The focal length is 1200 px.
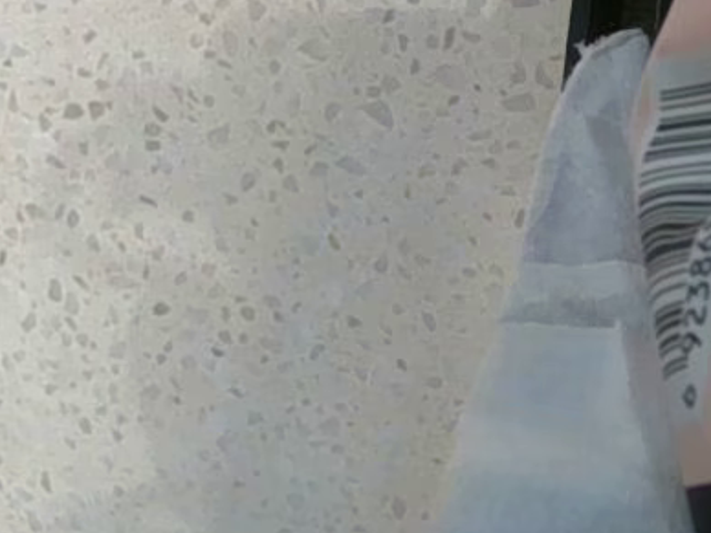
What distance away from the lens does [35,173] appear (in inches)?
9.90

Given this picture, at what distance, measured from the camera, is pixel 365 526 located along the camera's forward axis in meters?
0.25

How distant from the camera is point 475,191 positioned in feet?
0.70

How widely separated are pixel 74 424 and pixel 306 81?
0.321 feet

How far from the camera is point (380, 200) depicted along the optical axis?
221 mm

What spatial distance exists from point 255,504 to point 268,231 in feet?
0.20

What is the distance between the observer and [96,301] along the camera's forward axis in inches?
10.11

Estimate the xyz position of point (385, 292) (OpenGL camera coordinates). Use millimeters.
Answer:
(6, -5, -228)

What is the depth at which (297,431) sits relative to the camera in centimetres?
24.8

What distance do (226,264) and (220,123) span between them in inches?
1.12

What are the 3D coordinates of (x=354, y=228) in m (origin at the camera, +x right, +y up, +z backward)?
(0.001, 0.007, -0.225)

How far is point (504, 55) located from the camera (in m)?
0.20

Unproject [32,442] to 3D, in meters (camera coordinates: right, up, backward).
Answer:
(-0.067, -0.037, -0.279)

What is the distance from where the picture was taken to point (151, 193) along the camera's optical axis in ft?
0.79

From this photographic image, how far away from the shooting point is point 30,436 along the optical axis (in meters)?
0.28

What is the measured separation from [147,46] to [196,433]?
8.0 cm
